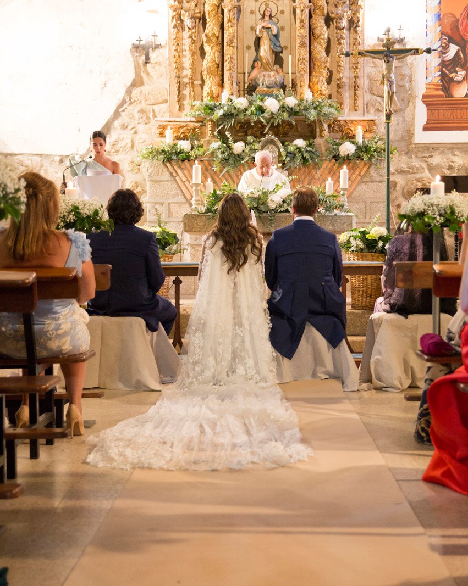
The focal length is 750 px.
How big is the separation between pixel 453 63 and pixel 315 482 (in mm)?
8781

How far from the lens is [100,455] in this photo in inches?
152

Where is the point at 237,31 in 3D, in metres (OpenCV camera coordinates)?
(0.05, -3.80, 10.76)

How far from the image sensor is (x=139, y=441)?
403 centimetres

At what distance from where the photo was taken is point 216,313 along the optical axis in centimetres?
555

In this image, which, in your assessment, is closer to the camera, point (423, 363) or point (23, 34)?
point (423, 363)

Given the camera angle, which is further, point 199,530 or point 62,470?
point 62,470

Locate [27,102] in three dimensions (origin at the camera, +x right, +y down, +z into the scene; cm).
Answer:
(-301, -277, 1084)

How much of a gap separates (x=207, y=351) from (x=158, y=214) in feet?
14.3

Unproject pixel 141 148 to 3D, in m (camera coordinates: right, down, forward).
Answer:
(-1.38, -2.16, 11.07)

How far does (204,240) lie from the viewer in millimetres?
5662

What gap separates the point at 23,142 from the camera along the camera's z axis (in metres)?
10.9

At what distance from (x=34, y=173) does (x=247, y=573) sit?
2.57 m

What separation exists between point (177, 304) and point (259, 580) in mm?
4796

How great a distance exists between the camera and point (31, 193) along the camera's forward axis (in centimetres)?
406

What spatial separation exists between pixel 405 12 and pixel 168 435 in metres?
8.77

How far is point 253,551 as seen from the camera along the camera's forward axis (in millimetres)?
2685

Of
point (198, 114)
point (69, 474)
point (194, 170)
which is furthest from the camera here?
point (198, 114)

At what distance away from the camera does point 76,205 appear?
489 centimetres

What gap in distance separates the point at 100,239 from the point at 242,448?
7.98 feet

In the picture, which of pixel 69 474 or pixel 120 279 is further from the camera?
pixel 120 279

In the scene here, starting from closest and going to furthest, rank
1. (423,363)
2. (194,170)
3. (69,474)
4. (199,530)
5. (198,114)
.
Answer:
1. (199,530)
2. (69,474)
3. (423,363)
4. (194,170)
5. (198,114)

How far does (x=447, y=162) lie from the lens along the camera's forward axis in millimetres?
10977
